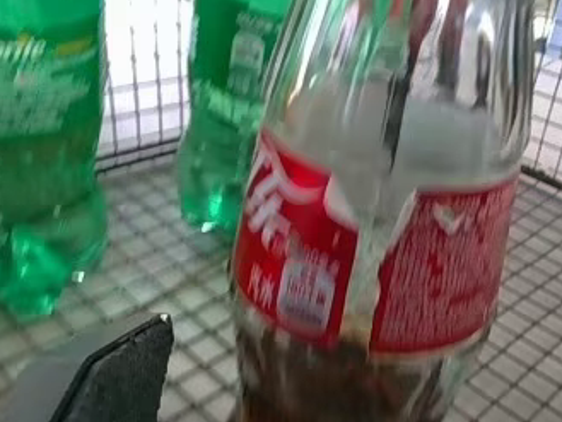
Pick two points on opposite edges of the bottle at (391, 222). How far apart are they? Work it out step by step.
Physical size ≈ 4.9 cm
Opposite edges: (245, 194), (505, 244)
Size in pixels = sqrt((505 - 245)^2 + (244 - 194)^2) = 265 px
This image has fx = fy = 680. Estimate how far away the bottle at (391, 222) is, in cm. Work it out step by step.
Depth = focal length * physical size / size in pixels = 680 * 4.9 / 265 = 12.6 cm
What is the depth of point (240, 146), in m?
0.24
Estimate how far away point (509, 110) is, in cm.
11.7
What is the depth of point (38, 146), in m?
0.19
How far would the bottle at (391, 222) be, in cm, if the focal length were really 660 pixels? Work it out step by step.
Depth = focal length * physical size / size in pixels = 660 * 4.9 / 265 = 12.2 cm
